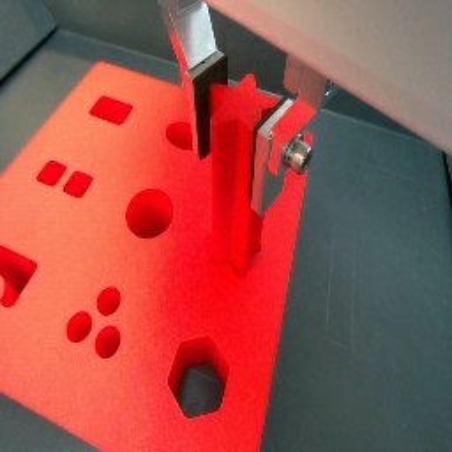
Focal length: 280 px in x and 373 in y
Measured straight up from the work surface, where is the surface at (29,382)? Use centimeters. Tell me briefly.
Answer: The surface at (29,382) is 5.0 centimeters above the work surface.
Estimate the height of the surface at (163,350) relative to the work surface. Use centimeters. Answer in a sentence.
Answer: Relative to the work surface, the height of the surface at (163,350) is 4.9 centimeters.
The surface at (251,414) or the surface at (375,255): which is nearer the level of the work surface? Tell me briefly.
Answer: The one that's lower is the surface at (375,255).
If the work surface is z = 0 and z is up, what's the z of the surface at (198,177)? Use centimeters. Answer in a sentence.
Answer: Relative to the work surface, the height of the surface at (198,177) is 4.9 centimeters.
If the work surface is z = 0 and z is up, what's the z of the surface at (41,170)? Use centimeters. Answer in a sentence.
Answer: Relative to the work surface, the height of the surface at (41,170) is 4.9 centimeters.
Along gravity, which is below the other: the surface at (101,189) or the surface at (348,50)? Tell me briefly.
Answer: The one that's lower is the surface at (101,189).
